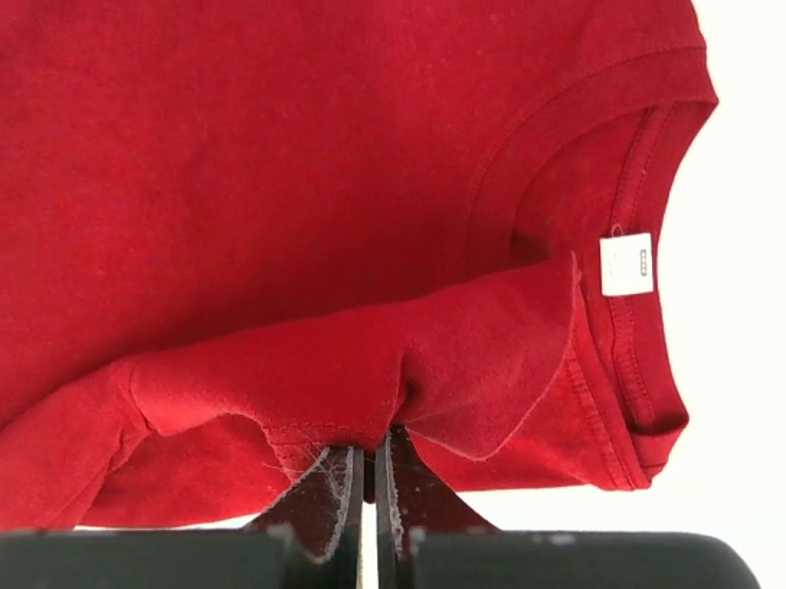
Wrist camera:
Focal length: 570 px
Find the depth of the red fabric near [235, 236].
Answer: 0.252 metres.
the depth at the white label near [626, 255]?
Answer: 0.244 metres.
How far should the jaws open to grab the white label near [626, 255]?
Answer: 0.020 metres.
